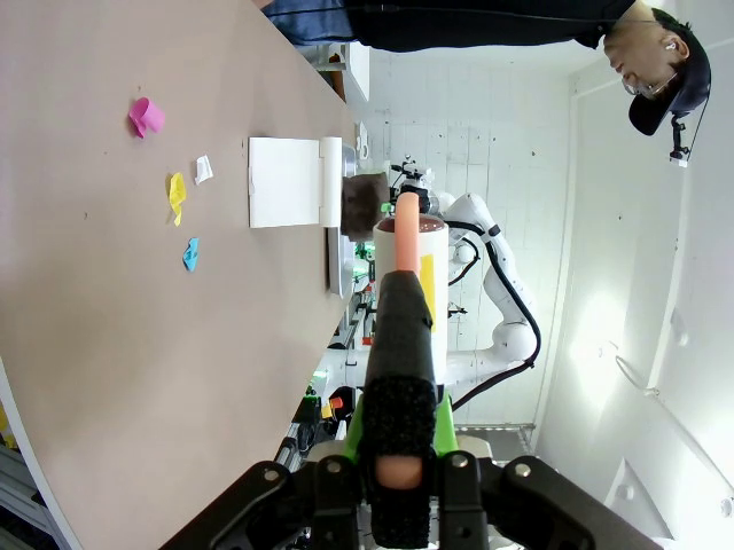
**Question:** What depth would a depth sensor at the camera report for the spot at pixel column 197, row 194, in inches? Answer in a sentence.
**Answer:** It's 12.9 inches away.

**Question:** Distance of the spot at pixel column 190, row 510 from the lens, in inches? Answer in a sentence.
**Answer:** That's 12.2 inches.

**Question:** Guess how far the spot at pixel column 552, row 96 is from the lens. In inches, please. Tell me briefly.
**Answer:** Depth: 134.1 inches.

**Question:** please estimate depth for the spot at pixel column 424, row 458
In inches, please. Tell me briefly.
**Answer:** About 4.0 inches from the camera.

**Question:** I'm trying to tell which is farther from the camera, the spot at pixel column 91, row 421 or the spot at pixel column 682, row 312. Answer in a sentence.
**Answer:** That's the spot at pixel column 682, row 312.

